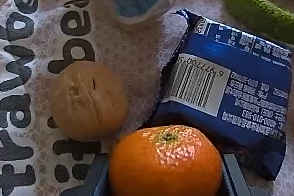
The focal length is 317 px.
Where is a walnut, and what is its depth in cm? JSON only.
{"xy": [89, 100], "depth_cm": 12.0}
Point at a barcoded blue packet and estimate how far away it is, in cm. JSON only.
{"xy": [224, 88], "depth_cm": 13.1}
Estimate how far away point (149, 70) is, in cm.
15.2
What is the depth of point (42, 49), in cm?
14.9
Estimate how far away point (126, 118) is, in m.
0.137
